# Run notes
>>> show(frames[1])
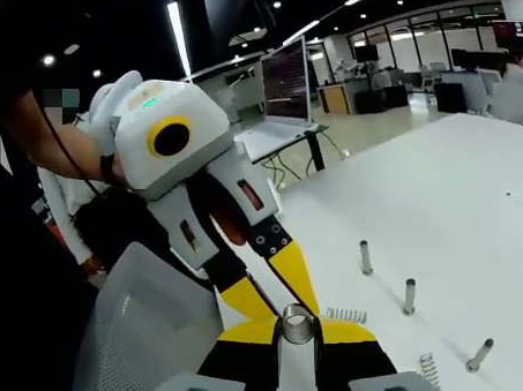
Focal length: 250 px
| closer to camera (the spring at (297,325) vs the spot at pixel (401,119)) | the spring at (297,325) |
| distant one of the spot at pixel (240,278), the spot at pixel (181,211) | the spot at pixel (181,211) |
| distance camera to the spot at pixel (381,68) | 4.68 meters |
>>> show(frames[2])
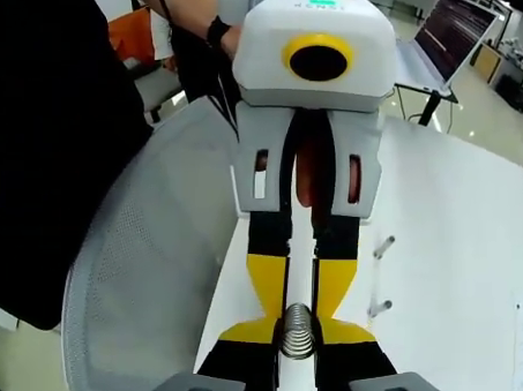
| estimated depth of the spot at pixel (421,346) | 0.25 meters |
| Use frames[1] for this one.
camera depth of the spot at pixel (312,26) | 4.84 meters |
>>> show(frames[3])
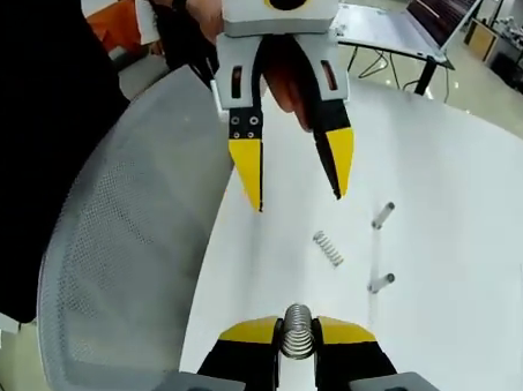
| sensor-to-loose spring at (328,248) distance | 0.31 meters |
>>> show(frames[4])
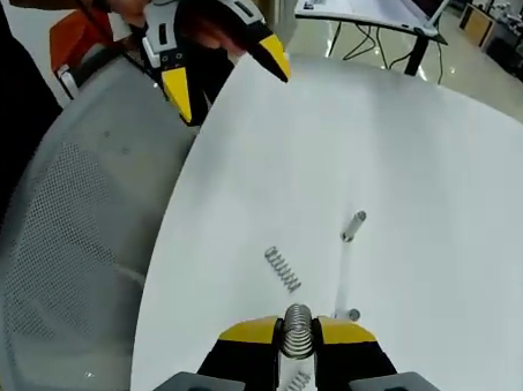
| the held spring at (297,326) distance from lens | 0.10 meters |
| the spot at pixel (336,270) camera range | 0.25 meters |
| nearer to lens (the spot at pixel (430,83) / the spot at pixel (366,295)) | the spot at pixel (366,295) |
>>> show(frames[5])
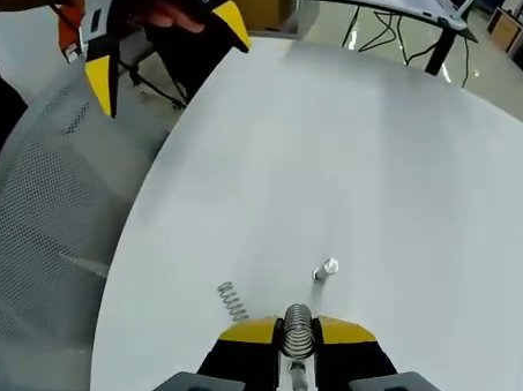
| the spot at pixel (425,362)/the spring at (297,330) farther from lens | the spot at pixel (425,362) |
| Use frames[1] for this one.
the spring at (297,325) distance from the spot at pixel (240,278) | 0.05 meters |
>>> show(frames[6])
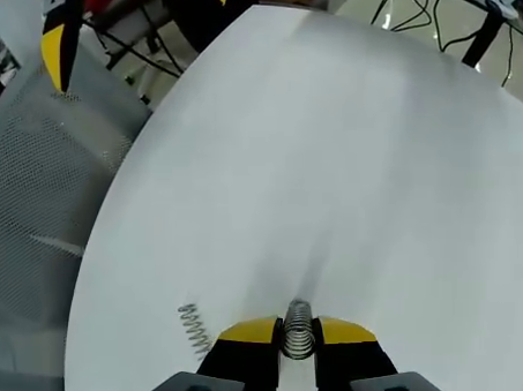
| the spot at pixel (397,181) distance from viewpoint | 0.20 meters |
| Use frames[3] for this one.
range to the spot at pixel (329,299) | 0.27 meters |
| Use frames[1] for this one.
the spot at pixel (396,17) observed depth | 3.99 meters |
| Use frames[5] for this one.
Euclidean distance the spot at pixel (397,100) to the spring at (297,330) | 0.36 meters |
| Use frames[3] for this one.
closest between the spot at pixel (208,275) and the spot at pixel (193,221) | the spot at pixel (208,275) |
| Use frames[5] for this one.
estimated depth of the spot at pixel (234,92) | 0.34 meters |
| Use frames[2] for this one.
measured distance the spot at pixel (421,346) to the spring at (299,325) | 0.30 meters |
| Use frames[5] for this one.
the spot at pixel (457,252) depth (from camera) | 0.21 meters |
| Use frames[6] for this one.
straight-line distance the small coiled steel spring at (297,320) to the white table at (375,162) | 0.16 meters |
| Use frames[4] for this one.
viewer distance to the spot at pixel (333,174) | 0.31 meters |
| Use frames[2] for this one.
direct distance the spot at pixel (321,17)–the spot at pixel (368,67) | 0.03 meters |
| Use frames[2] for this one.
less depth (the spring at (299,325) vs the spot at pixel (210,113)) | the spring at (299,325) |
